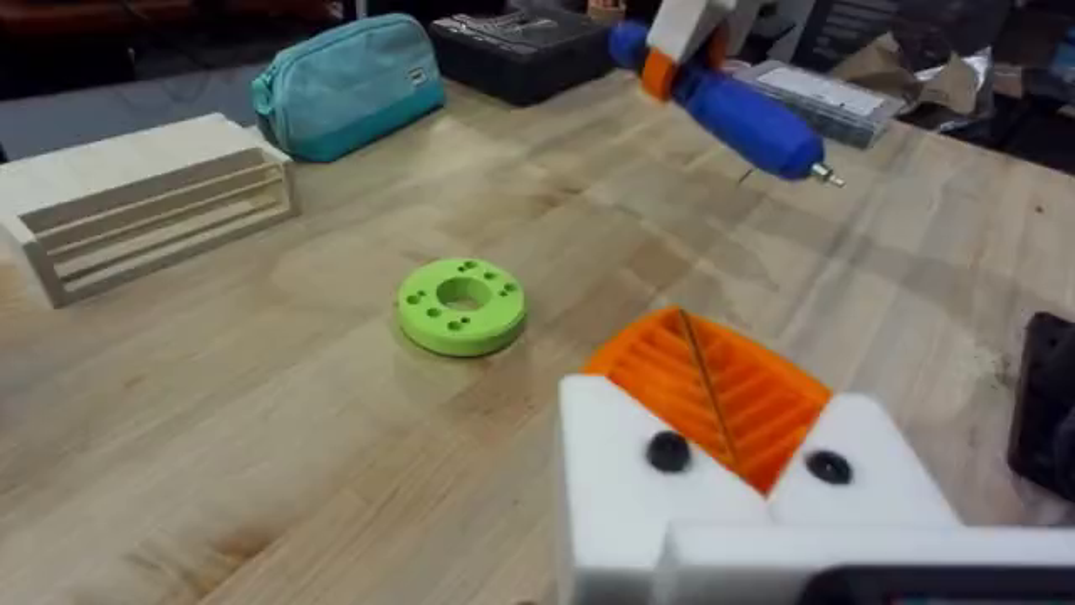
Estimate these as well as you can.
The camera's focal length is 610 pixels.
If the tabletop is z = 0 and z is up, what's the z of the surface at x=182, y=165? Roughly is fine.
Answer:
53 millimetres
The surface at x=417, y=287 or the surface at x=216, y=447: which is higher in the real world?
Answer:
The surface at x=417, y=287
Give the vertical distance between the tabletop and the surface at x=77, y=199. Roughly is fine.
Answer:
51 millimetres
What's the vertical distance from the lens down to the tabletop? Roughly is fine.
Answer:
286 millimetres
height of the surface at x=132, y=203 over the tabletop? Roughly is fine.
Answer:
39 millimetres
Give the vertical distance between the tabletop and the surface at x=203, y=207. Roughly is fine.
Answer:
22 millimetres
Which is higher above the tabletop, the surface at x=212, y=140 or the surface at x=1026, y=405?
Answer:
The surface at x=212, y=140
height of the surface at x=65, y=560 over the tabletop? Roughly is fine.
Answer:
0 millimetres
